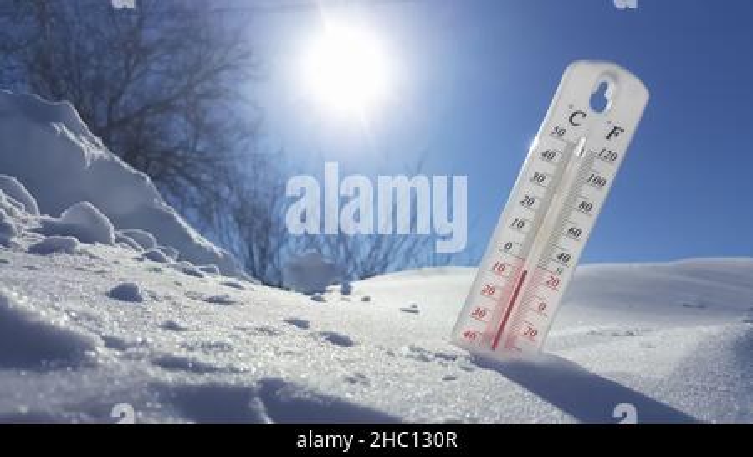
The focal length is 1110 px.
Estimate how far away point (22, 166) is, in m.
0.883
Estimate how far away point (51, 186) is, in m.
0.890
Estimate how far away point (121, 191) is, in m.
0.955
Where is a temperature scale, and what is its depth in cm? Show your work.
Pixel: (551, 211)
Edges: (487, 352), (614, 64)
Size in pixels = sqrt((614 - 487)^2 + (352 - 64)^2) = 315 px
Actual size: about 18.5 cm
Distance from the camera = focal length * actual size / size in pixels = 1110 * 18.5 / 315 = 65.2 cm
